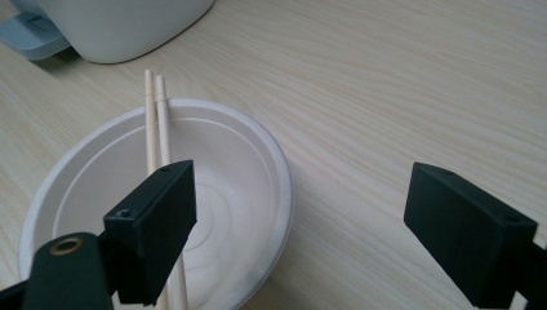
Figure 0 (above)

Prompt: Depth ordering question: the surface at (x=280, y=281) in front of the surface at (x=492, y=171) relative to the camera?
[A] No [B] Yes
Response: [B]

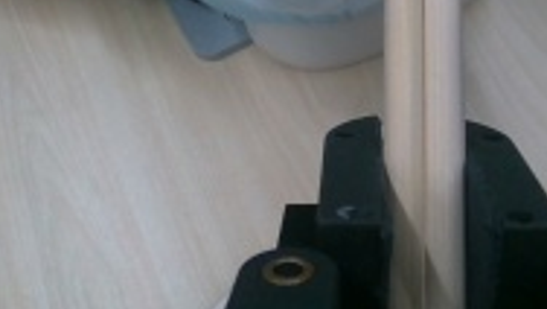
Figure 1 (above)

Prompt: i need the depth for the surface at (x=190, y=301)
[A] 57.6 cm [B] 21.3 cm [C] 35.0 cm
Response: [C]

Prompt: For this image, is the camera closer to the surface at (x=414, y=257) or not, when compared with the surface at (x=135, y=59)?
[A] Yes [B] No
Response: [A]

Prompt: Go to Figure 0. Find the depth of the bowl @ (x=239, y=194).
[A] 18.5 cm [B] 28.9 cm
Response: [A]

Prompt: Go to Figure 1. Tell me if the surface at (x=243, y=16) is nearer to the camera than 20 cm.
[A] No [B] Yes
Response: [A]

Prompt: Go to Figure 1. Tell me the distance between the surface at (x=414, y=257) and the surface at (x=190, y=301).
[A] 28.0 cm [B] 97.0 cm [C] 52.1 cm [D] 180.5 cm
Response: [A]

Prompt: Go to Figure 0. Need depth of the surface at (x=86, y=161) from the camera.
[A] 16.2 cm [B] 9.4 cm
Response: [A]

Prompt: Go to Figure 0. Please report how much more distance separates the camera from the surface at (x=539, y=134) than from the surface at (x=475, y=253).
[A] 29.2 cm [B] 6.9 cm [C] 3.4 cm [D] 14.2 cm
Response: [D]

